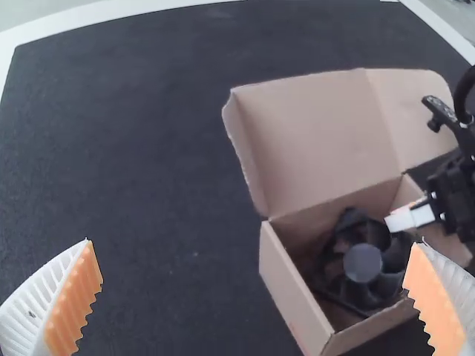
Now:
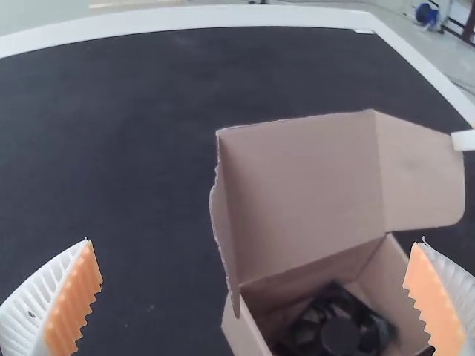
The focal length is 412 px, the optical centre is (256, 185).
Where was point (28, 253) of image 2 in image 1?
[75, 212]
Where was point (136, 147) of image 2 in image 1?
[175, 112]
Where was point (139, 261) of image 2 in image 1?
[181, 213]
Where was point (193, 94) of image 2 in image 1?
[227, 62]
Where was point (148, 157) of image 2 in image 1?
[188, 120]
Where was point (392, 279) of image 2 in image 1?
hidden
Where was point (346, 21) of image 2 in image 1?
out of view
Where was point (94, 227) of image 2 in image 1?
[138, 185]
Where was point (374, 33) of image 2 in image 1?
[398, 0]
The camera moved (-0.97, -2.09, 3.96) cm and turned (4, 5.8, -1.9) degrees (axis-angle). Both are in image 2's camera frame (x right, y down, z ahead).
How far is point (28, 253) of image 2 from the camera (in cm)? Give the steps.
Match in image 1: (75, 212)
Lens distortion: too large to triangulate
Estimated depth ≈ 40.0 cm
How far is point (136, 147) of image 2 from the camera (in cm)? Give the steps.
Match in image 1: (175, 112)
Lens distortion: too large to triangulate
Estimated depth ≈ 55.2 cm
